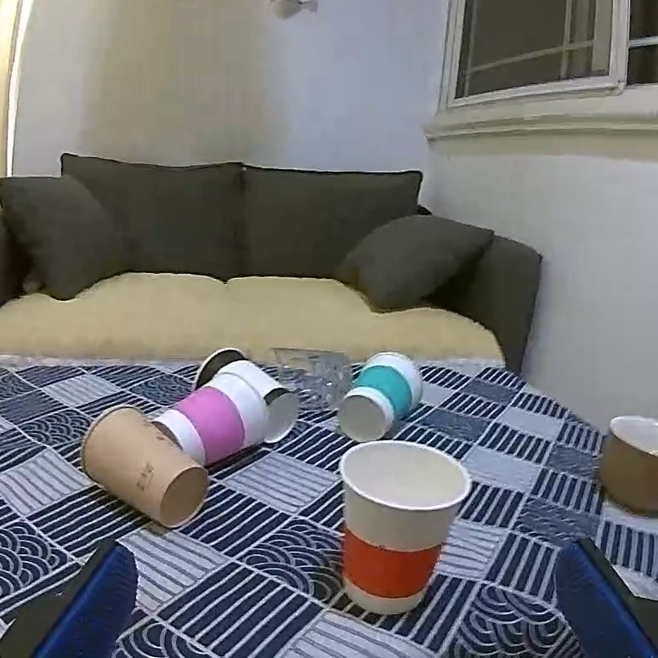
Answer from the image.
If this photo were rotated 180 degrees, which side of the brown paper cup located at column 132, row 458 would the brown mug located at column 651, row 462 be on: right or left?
left
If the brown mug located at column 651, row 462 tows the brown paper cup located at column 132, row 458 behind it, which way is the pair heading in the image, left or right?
right
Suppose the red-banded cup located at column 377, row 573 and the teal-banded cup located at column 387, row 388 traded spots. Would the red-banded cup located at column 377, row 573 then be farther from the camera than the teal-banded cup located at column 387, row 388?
yes
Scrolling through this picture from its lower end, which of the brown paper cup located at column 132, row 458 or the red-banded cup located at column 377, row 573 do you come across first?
the red-banded cup
